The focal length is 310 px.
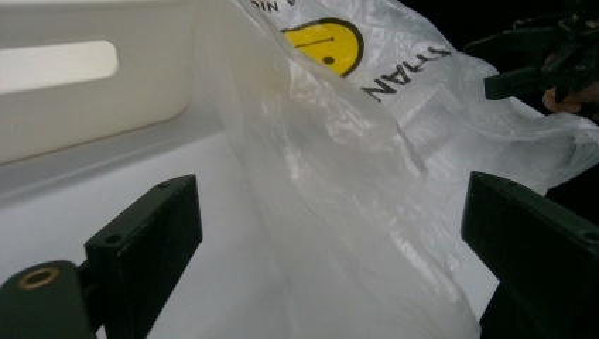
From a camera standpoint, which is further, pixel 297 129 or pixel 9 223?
pixel 297 129

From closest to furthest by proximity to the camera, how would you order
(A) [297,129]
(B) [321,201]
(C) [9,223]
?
(C) [9,223] < (B) [321,201] < (A) [297,129]

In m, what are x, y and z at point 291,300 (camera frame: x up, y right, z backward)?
(-0.073, -0.005, -0.171)

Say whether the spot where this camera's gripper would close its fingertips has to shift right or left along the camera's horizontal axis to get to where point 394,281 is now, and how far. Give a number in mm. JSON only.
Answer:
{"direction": "right", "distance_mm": 51}

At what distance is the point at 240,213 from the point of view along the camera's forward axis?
0.20 m

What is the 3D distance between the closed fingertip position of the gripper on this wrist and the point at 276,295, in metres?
0.09

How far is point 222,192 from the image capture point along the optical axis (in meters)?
0.20

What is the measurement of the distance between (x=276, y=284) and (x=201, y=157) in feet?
0.34

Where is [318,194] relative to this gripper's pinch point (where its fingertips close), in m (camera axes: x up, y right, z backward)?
(-0.010, 0.004, -0.109)

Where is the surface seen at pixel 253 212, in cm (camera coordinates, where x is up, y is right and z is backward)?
(-2.8, -3.0, -20.1)

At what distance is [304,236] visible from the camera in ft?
0.65

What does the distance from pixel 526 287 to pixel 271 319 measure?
123mm

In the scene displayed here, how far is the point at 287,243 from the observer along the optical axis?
0.633ft

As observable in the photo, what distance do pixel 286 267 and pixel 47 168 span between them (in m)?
0.15

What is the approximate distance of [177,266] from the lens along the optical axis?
85 mm

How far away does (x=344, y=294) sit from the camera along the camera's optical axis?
0.592ft

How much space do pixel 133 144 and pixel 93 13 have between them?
0.294 feet

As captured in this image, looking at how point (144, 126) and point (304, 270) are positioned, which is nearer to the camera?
point (304, 270)

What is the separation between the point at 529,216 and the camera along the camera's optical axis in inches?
2.79

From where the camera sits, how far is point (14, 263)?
0.15 m

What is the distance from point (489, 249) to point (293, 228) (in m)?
0.13

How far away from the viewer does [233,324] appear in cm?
15.5

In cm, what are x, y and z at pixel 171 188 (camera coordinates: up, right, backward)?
(-0.5, -3.7, -8.7)

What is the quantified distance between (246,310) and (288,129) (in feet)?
0.46

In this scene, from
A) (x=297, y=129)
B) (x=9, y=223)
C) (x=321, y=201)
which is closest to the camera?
(x=9, y=223)

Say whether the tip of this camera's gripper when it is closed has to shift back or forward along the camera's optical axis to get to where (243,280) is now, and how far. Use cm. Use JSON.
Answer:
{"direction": "forward", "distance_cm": 5.7}

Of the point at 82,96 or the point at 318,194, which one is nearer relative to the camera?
the point at 82,96
